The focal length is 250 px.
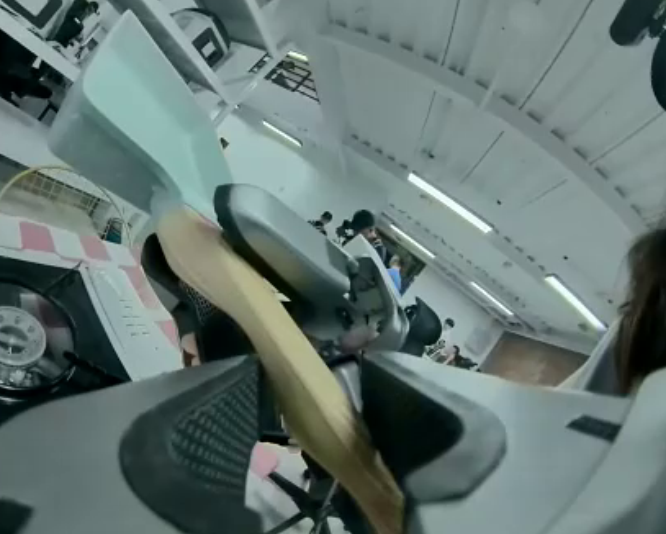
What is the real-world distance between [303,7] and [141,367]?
2606 millimetres

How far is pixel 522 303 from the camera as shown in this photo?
4.563 meters

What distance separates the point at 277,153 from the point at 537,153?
4.244m

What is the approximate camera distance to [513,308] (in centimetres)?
451.5

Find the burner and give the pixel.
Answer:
[7, 333]

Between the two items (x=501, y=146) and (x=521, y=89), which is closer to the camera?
(x=521, y=89)

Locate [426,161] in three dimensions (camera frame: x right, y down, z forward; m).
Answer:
(1.291, -1.408, 3.079)

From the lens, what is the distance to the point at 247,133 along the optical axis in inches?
175.30

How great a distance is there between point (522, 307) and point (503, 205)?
3042 millimetres

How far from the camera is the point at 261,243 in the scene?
0.297ft

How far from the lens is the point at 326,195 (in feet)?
14.564

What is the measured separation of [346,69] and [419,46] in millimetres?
1075

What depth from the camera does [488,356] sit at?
493.8 centimetres

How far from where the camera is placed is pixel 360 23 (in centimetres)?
160.1

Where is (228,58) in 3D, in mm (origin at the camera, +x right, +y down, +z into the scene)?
(-730, -1468, 1289)

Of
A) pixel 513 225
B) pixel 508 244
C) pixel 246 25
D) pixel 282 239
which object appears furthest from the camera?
pixel 508 244

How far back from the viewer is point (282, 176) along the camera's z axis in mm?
4489
